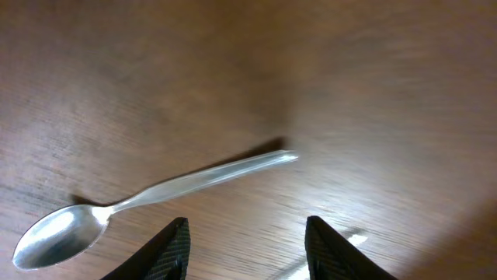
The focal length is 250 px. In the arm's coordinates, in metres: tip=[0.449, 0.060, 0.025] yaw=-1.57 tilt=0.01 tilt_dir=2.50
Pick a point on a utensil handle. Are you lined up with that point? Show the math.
Utensil handle: pixel (175, 187)
Spot straight below the gripper: (248, 179)
Error right in the picture ~ -0.037 m
Error up in the picture ~ -0.005 m
Picture right, in the arm's axes = (cos(yaw), sin(yaw)) = (cos(-1.57), sin(-1.57)) = (0.001, -1.000)
Picture up, in the arm's axes = (-sin(yaw), cos(yaw)) = (1.000, 0.001)
Move = error right * picture right + error up * picture up = -0.037 * (0.001, -1.000) + (-0.005) * (1.000, 0.001) = (-0.005, 0.037) m
Target = tip + move = (0.449, 0.060) + (-0.005, 0.037) = (0.444, 0.097) m
Distance to move = sqrt((-0.005)**2 + 0.037**2) = 0.037 m
Lined up (within 0.02 m)? 0.037 >= 0.02, so no
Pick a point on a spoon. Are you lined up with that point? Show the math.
Spoon: pixel (64, 233)
Spot straight below the gripper: (248, 179)
Error right in the picture ~ -0.105 m
Error up in the picture ~ -0.039 m
Picture right, in the arm's axes = (cos(yaw), sin(yaw)) = (cos(-1.57), sin(-1.57)) = (0.001, -1.000)
Picture up, in the arm's axes = (-sin(yaw), cos(yaw)) = (1.000, 0.001)
Move = error right * picture right + error up * picture up = -0.105 * (0.001, -1.000) + (-0.039) * (1.000, 0.001) = (-0.039, 0.105) m
Target = tip + move = (0.449, 0.060) + (-0.039, 0.105) = (0.410, 0.165) m
Distance to move = sqrt((-0.039)**2 + 0.105**2) = 0.112 m
Lined up (within 0.02 m)? 0.112 >= 0.02, so no
